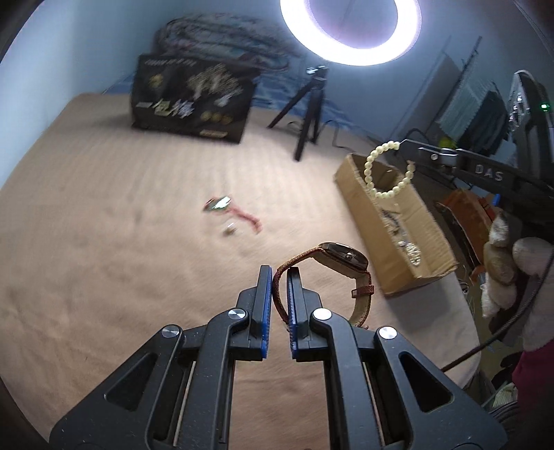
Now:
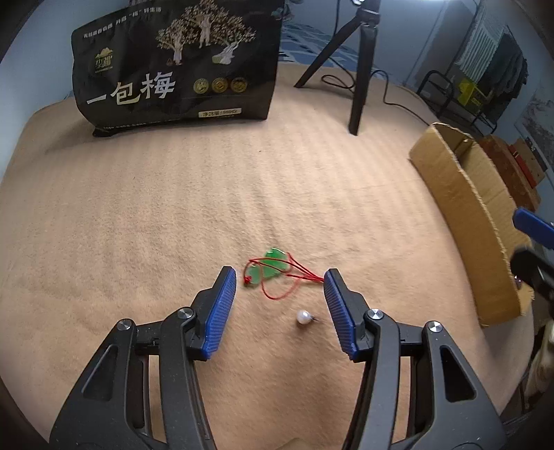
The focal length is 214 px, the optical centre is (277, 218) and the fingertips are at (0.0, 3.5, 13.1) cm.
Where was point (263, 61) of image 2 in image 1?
[242, 108]
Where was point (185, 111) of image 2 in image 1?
[193, 128]
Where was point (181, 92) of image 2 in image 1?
[194, 117]
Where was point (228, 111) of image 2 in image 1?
[218, 133]
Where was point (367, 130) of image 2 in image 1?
[308, 159]
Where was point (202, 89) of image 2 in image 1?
[206, 118]
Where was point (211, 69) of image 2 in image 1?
[213, 106]
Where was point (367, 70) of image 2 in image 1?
[311, 118]
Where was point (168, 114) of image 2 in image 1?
[183, 128]
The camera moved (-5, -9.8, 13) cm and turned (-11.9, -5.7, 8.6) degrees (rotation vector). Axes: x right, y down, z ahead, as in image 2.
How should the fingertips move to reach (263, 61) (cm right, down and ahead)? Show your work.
In image 1: (242, 108)
Lens distortion: too large to triangulate
Estimated depth ≈ 17.2 cm
Right of the camera ≈ -1.4 cm
Down from the camera ≈ -15.7 cm
From the fingertips = (right, down, depth) − fingertips = (-1.4, -15.7, 17.2) − (0.0, 3.5, 13.1) = (-1.4, -19.2, 4.1) cm
Between the fingers? no
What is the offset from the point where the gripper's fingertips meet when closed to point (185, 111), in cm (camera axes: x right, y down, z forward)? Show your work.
In image 1: (193, 128)
Lens distortion: large, but it mostly cancels out here
Corrected for the turn = (193, 128) rotated by (11.9, 5.7, -8.6) degrees = (192, 89)
Parallax in y = 89 − 111 = -22 px
Pixels from centre = 89 − 218 = -129 px
Depth = (focal length × move down − pixels from centre × move ahead) / parallax = (214 × (-9.8) − (-129) × 13) / (-22) = (-2097.2 − (-1677)) / (-22) = -420.2 / (-22) = 19.1 cm
Right of the camera ≈ -9.9 cm
Down from the camera ≈ -11.4 cm
From the fingertips = (right, down, depth) − fingertips = (-9.9, -11.4, 19.1) − (0.0, 3.5, 13.1) = (-9.9, -14.9, 6.0) cm
Between the fingers? no
